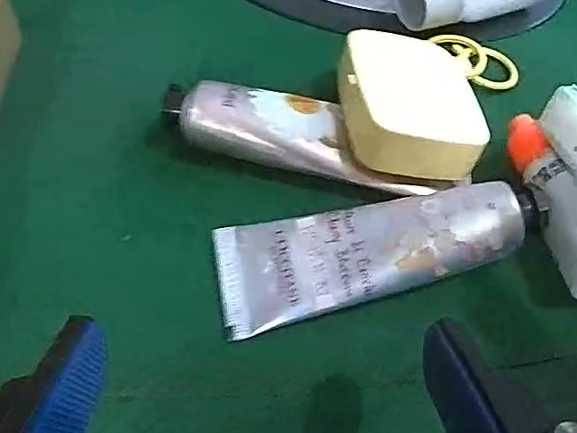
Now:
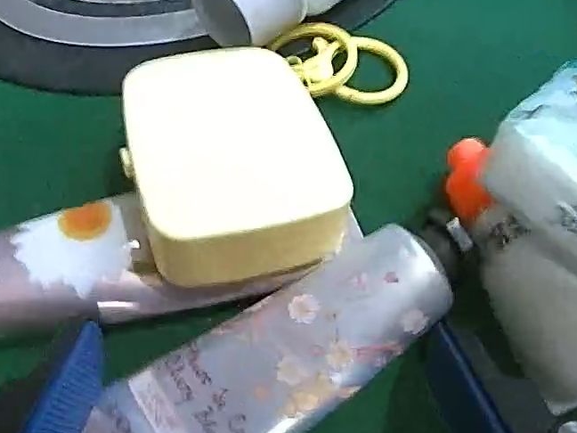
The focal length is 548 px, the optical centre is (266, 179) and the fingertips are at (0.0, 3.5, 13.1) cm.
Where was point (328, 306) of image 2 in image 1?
[447, 209]
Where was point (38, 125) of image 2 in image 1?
[266, 32]
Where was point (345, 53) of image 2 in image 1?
[477, 56]
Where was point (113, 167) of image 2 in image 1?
[323, 78]
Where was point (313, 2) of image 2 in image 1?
[470, 12]
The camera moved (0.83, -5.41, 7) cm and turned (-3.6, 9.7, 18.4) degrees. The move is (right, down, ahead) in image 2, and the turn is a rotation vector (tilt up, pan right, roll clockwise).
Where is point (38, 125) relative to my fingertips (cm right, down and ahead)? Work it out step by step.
Same point in image 1: (266, 32)
Lens distortion: significant, but it mostly cancels in the depth
Without the rotation = (266, 32) rotated by (3.6, -9.7, -18.4) degrees = (119, 14)
Disparity in y = 14 − 125 = -111 px
Pixels from centre = 14 − 179 = -165 px
Depth = (focal length × move down − pixels from centre × move ahead) ÷ disparity = (548 × (-5.41) − (-165) × 7) ÷ (-111) = (-2964.68 − (-1155)) ÷ (-111) = -1809.68 ÷ (-111) = 16.3 cm
Right of the camera ≈ -7.2 cm
Down from the camera ≈ -1.7 cm
Offset = (right, down, depth) − fingertips = (-7.2, -1.7, 16.3) − (0.0, 3.5, 13.1) = (-7.2, -5.2, 3.2) cm
Would the fingertips close on that exact spot? no
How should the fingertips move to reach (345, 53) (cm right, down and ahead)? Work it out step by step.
Same point in image 1: (477, 56)
Lens distortion: too large to triangulate
Depth by eye ≈ 16.9 cm
Right of the camera = (x − centre x) × depth ÷ focal length = (345 − 266) × 16.9 ÷ 548 = 2.4 cm
Down from the camera = (y − centre y) × depth ÷ focal length = (53 − 179) × 16.9 ÷ 548 = -3.9 cm
Offset = (right, down, depth) − fingertips = (2.4, -3.9, 16.9) − (0.0, 3.5, 13.1) = (2.4, -7.4, 3.8) cm
Would the fingertips close on that exact spot? no
